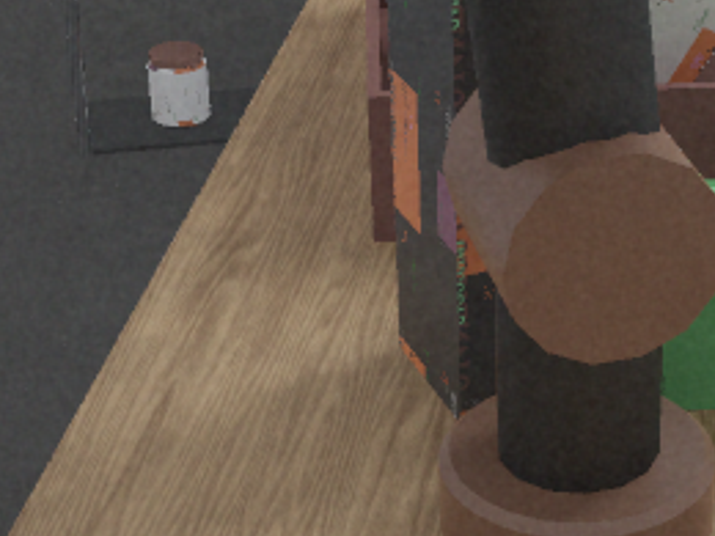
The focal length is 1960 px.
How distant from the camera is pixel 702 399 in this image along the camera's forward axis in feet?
2.60

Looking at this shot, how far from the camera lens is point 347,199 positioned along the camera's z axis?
977 millimetres

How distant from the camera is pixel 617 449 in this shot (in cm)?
68.4

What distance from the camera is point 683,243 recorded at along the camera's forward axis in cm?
63.4

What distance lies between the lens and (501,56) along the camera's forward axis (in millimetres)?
618

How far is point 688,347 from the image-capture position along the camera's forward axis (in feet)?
2.56
